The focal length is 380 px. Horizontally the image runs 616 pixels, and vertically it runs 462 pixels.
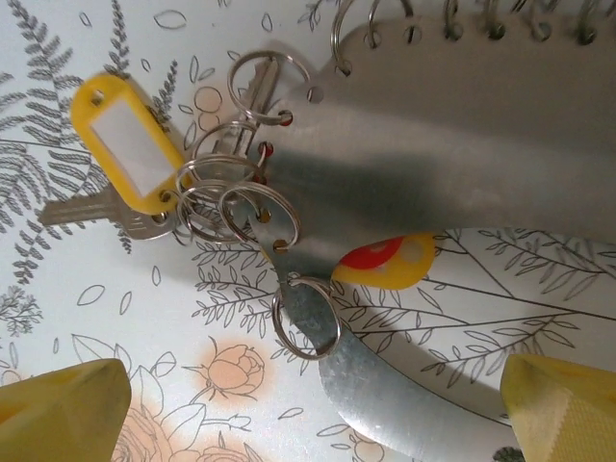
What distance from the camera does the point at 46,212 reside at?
127 mm

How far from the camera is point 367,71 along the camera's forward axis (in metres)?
0.101

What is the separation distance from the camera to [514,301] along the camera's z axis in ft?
0.329

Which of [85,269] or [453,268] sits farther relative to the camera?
[85,269]

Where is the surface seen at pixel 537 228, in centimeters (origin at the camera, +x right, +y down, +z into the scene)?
(5.7, -0.1, 9.4)

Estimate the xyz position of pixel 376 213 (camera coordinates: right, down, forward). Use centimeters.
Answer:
(1.8, -0.5, 10.0)

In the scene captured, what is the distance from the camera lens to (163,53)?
0.114 meters

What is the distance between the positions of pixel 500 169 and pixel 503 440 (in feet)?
0.246

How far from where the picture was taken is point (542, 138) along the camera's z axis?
0.311 ft

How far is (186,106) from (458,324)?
0.102m

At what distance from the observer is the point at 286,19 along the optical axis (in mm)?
105

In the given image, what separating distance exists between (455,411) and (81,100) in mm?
147

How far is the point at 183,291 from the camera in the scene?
0.392 feet

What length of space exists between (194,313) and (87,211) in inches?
1.97

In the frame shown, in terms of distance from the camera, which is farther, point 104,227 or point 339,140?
point 104,227

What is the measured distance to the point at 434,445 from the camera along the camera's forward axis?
108mm
